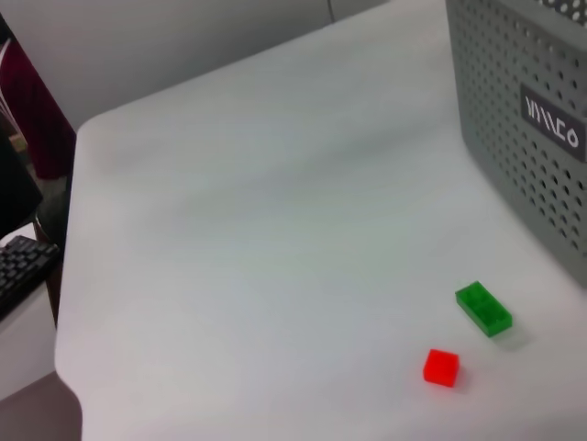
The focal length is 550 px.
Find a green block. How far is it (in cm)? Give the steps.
Location: (492, 317)
Edges: (463, 289), (504, 330)
Size in pixels = √((504 - 463)² + (330 - 289)²) = 58 px
Real size ≈ 3.2 cm
Depth = focal length · real size / size in pixels = 550 · 3.2 / 58 = 30.3 cm
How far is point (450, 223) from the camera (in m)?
0.386
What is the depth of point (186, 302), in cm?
40.1
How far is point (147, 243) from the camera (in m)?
0.467
